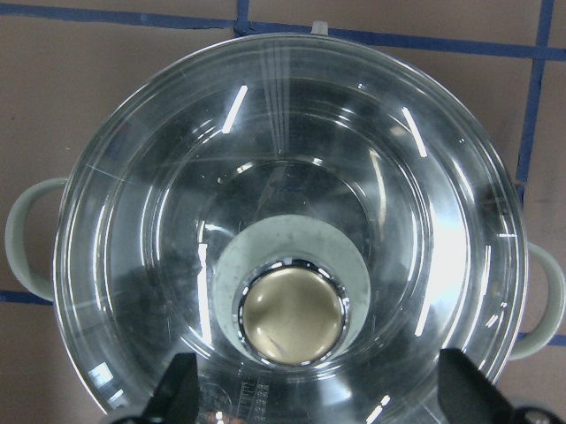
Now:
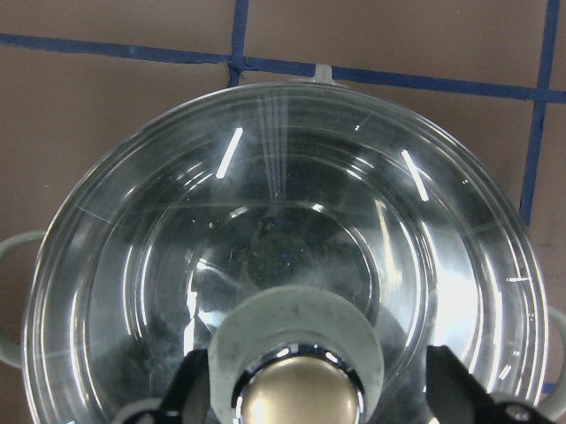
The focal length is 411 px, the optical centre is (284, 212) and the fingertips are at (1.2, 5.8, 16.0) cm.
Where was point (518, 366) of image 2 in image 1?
[503, 315]
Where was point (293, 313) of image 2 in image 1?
[288, 238]
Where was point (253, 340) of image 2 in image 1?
[252, 261]
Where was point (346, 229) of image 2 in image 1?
[346, 183]
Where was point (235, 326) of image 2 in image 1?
[237, 250]
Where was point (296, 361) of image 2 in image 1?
[288, 272]
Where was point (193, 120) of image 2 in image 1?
[198, 72]
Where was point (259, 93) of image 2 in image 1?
[259, 44]
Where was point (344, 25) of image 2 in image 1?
out of view
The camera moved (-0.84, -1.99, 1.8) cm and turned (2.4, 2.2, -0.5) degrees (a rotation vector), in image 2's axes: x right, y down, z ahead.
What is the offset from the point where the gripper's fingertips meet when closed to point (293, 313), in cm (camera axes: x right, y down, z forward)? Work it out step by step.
Same point in image 1: (288, 238)
Lens distortion: small
With the camera's turn undone = (288, 238) rotated by (-2.4, -2.2, 0.5) degrees = (272, 255)
Shift in y = 255 - 313 = -58 px
Pixels from centre = 255 - 212 = 43 px
Depth = (focal length * move down - pixels from centre * move ahead) / shift = (411 * (-1.99) - 43 * 1.8) / (-58) = (-817.89 - 77.4) / (-58) = -895.29 / (-58) = 15.4 cm
Right of the camera = (x - centre x) * depth / focal length = (293 - 284) * 15.4 / 411 = 0.3 cm
Down from the camera = (y - centre y) * depth / focal length = (313 - 212) * 15.4 / 411 = 3.8 cm
Offset = (right, down, depth) - fingertips = (0.3, 3.8, 15.4) - (1.2, 5.8, 16.0) = (-0.9, -2.0, -0.6) cm
Would closing now pinch that exact spot? no
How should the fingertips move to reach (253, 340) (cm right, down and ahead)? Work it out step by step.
Same point in image 1: (252, 261)
Lens distortion: small
With the camera's turn undone = (252, 261) rotated by (-2.4, -2.2, 0.5) degrees = (235, 278)
Shift in y = 278 - 340 = -62 px
Pixels from centre = 278 - 212 = 66 px
Depth = (focal length * move down - pixels from centre * move ahead) / shift = (411 * (-1.99) - 66 * 1.8) / (-62) = (-817.89 - 118.8) / (-62) = -936.69 / (-62) = 15.1 cm
Right of the camera = (x - centre x) * depth / focal length = (253 - 284) * 15.1 / 411 = -1.1 cm
Down from the camera = (y - centre y) * depth / focal length = (340 - 212) * 15.1 / 411 = 4.7 cm
Offset = (right, down, depth) - fingertips = (-1.1, 4.7, 15.1) - (1.2, 5.8, 16.0) = (-2.3, -1.1, -0.9) cm
Would closing now pinch that exact spot? maybe
